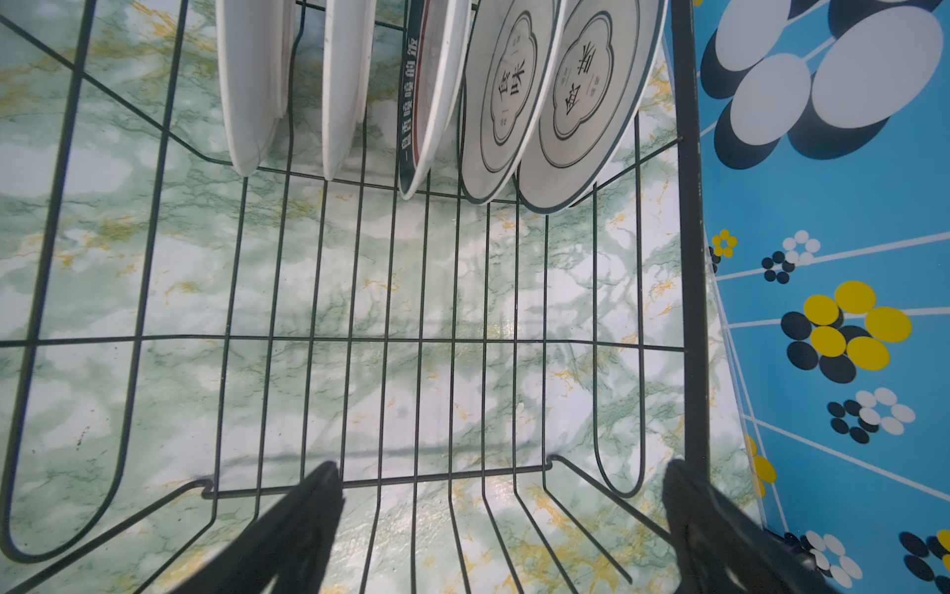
> What left-right and up-down translation of the end effector aligns it with the plate @ (516, 29), leaving depth alone (inches)? Positive means left and down.
[-0.5, -5.3]
> Please report the distance between the lens and the plate @ (516, 29). (Unit: inches)
8.9
